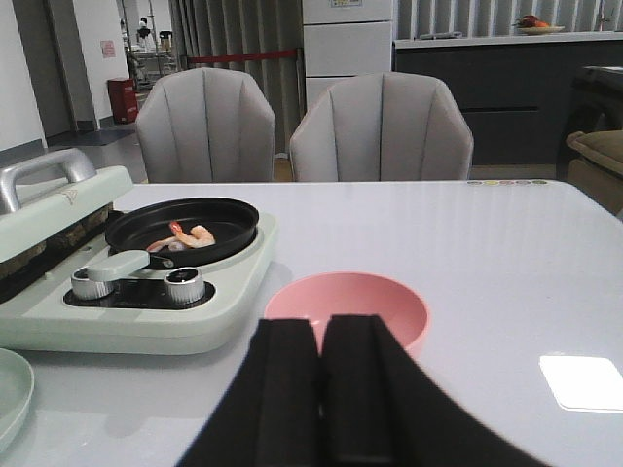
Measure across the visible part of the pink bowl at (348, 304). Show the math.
Physical span ≈ 13.6 cm
Edges: (266, 308), (429, 315)
Span in pixels = √((429 - 266)² + (315 - 308)²) = 163 px
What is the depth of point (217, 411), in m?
0.079
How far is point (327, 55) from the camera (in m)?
3.182
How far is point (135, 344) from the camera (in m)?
0.394
